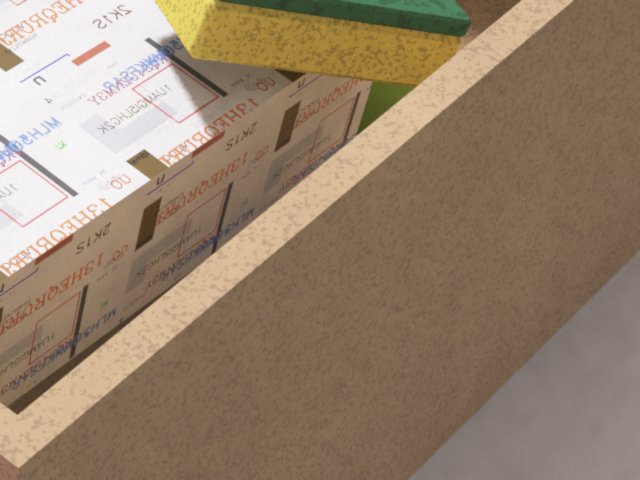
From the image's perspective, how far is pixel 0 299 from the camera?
1.891 ft

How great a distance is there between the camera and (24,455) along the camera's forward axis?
1.578 feet

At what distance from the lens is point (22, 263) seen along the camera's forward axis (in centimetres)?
57.6

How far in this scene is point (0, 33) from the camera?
2.090ft

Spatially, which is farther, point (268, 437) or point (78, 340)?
point (78, 340)

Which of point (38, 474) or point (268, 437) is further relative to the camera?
point (268, 437)

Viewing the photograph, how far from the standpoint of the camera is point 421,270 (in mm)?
614

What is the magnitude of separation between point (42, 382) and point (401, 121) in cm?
19.9

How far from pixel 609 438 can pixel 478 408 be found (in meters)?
0.044

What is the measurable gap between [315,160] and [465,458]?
10.7 centimetres

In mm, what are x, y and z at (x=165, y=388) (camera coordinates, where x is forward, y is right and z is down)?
(518, -36, 35)

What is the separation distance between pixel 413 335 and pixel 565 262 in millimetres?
98

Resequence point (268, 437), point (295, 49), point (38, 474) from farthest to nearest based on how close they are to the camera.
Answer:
point (295, 49)
point (268, 437)
point (38, 474)

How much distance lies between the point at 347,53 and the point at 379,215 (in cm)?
7.9

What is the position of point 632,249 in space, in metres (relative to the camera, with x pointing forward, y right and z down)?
(0.769, 0.109, 0.003)

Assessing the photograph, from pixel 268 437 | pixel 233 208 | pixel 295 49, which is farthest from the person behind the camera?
pixel 233 208

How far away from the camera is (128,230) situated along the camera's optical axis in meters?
0.616

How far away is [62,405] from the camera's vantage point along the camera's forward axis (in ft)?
1.612

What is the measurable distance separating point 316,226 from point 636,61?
0.558ft

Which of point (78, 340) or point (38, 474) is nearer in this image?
point (38, 474)

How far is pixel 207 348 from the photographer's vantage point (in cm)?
52.6

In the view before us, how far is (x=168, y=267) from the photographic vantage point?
0.656 metres

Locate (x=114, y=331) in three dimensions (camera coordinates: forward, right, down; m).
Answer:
(0.728, -0.068, 0.030)
